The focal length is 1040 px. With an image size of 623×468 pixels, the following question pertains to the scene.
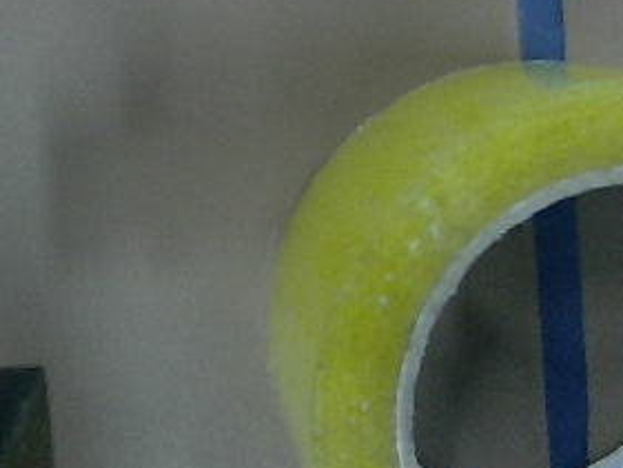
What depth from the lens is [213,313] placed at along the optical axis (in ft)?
0.704

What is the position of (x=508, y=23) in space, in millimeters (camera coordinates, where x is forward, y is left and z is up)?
(213, -41, 44)

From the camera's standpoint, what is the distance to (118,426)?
0.216 m

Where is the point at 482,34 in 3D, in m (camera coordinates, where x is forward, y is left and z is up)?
(0.213, -0.035, 0.041)

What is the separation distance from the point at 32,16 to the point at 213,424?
3.59 inches

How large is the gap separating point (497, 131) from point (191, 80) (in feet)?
0.218

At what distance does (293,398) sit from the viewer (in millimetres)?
183

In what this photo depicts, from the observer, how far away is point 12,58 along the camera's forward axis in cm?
19.7

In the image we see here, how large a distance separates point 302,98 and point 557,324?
7.5cm

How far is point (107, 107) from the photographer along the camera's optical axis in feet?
0.664

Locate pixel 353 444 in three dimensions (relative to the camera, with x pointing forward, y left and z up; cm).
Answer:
(17.2, -0.7, -3.4)

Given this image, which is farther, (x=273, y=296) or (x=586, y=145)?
(x=273, y=296)

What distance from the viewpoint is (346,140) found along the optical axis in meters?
0.212

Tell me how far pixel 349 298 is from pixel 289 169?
0.051 m

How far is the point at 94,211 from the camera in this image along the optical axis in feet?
0.676

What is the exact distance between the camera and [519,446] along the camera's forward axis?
234 millimetres

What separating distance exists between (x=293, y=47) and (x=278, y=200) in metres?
0.031

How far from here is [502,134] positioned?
16.7 centimetres

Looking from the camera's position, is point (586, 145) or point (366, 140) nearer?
point (586, 145)

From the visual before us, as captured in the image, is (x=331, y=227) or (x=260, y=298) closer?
(x=331, y=227)

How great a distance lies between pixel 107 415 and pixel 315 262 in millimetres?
62
